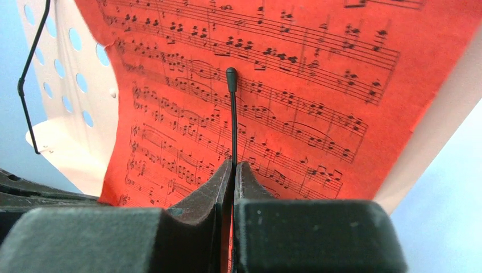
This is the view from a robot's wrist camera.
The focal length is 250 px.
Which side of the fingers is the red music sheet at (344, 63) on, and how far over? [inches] right 2.1 in
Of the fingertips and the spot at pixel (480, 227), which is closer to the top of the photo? the fingertips
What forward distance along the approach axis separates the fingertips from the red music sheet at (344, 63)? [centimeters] 2.2 cm
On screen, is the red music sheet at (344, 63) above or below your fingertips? above
